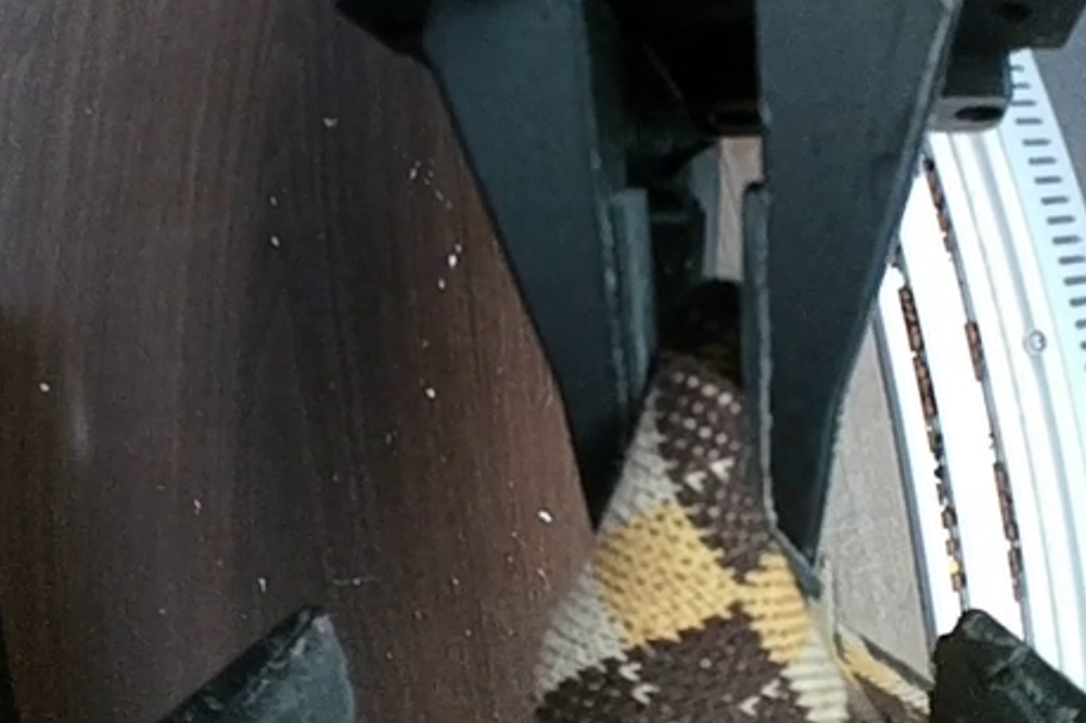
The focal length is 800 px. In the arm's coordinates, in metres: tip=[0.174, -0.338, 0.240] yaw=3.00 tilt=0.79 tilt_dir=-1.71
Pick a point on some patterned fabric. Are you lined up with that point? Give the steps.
Patterned fabric: pixel (693, 669)
Going straight down, the gripper lands at: (641, 663)
Error right in the image ≈ 0.005 m
Error up in the image ≈ 0.004 m
Image right, in the arm's axes = (cos(yaw), sin(yaw)) = (cos(3.00), sin(3.00)) = (-0.990, 0.141)
Image up, in the arm's axes = (-sin(yaw), cos(yaw)) = (-0.141, -0.990)
Move = error right · image right + error up · image up = 0.005 · (-0.990, 0.141) + 0.004 · (-0.141, -0.990) = (-0.006, -0.003) m
Goal = tip + move = (0.174, -0.338) + (-0.006, -0.003) = (0.168, -0.341) m
Length of the move = √((-0.006)² + (-0.003)²) = 0.007 m
Lined up (within 0.02 m)? 0.007 < 0.02, so yes
